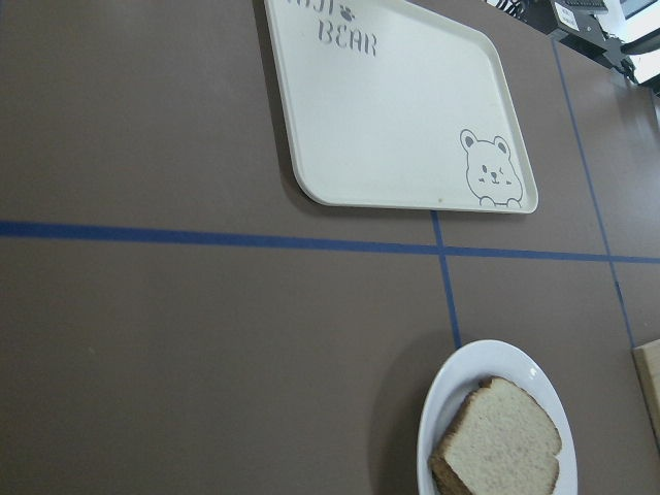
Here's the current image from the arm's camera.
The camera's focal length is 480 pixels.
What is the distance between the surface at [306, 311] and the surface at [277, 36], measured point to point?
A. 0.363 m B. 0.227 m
B
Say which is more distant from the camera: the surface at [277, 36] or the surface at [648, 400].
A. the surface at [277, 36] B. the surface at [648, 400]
B
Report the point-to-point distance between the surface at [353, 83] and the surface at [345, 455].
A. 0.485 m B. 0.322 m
B
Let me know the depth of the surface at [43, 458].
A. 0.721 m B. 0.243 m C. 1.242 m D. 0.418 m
B
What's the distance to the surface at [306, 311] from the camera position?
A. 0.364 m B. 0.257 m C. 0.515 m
A
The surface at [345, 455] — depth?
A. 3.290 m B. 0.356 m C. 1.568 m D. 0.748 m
B
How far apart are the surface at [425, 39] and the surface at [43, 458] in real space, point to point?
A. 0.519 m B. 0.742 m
A
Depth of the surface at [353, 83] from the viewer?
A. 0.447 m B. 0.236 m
A
